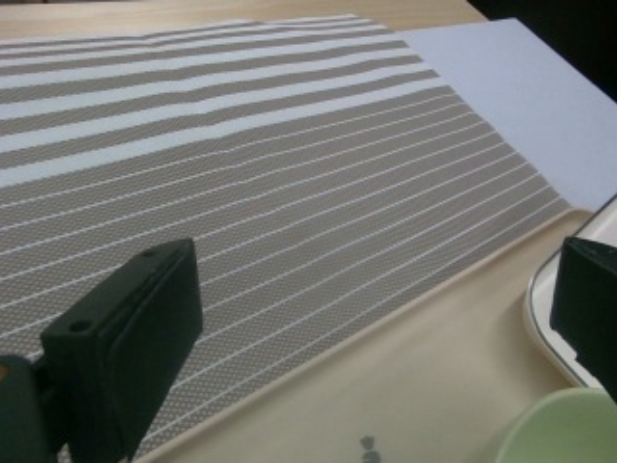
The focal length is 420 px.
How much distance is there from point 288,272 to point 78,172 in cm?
12.2

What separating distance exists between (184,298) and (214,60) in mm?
264

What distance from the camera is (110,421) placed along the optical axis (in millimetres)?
63

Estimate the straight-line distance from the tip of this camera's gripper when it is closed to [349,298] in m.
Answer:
0.113

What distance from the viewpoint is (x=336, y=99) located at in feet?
1.048

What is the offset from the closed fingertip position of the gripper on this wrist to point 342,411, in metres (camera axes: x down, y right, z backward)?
(0.073, -0.002, -0.072)

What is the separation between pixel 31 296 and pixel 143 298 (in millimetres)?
147

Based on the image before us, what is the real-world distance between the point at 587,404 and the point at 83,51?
346 millimetres

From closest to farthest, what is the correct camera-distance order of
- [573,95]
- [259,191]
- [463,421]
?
1. [463,421]
2. [259,191]
3. [573,95]

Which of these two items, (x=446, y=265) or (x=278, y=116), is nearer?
(x=446, y=265)

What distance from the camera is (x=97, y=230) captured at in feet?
0.693

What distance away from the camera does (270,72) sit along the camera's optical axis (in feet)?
1.041

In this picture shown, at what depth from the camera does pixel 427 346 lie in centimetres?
21.3

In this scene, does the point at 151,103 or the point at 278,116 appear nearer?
the point at 151,103

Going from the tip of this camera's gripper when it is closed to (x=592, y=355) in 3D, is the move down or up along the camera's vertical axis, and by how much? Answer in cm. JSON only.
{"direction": "down", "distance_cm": 1.8}

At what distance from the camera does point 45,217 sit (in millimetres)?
210

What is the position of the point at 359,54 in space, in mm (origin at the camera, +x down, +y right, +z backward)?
(-154, 45, -363)

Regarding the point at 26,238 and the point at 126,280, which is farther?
the point at 26,238

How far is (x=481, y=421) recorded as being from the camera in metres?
0.197

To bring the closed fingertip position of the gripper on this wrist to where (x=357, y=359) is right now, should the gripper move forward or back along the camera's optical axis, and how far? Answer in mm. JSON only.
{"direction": "forward", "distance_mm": 88}

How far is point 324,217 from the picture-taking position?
0.250m

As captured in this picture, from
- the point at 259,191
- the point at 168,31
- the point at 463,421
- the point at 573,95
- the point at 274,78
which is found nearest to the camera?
the point at 463,421

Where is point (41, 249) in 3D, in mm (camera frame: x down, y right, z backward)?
(8, -122, -200)

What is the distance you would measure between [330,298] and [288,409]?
0.199 feet

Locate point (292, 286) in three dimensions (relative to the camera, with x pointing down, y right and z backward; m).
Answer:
(0.029, -0.008, -0.218)

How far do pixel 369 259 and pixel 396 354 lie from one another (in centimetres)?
5.7

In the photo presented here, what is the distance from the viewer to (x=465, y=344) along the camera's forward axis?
21.9 centimetres
